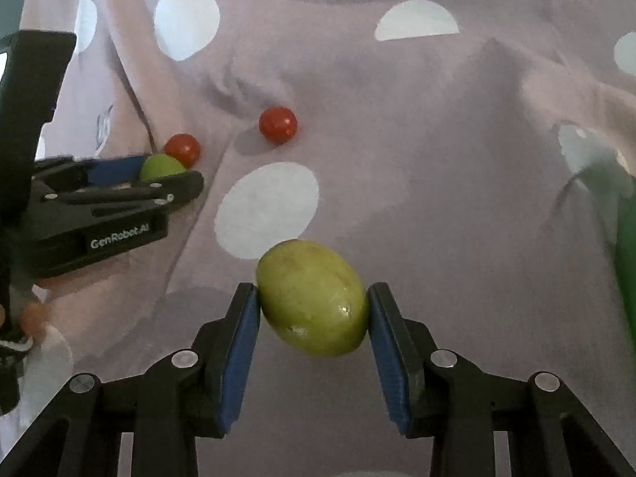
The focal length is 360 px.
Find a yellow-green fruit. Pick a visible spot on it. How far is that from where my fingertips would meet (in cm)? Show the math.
Where the fingertips would meet: pixel (317, 298), depth ≈ 12.9 cm
Yellow-green fruit: pixel (310, 295), depth ≈ 10.5 cm
Forward = object depth - fingertip depth = 10.5 - 12.9 = -2.4 cm
Right of the fingertips ≈ -0.2 cm
Down from the fingertips ≈ -0.8 cm
Distance = √(forward² + right² + down²) = √((-2.4)² + (-0.2)² + (-0.8)²) = 2.5 cm
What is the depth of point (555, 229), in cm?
11.0
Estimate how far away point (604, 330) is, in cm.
7.6
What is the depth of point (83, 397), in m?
0.056
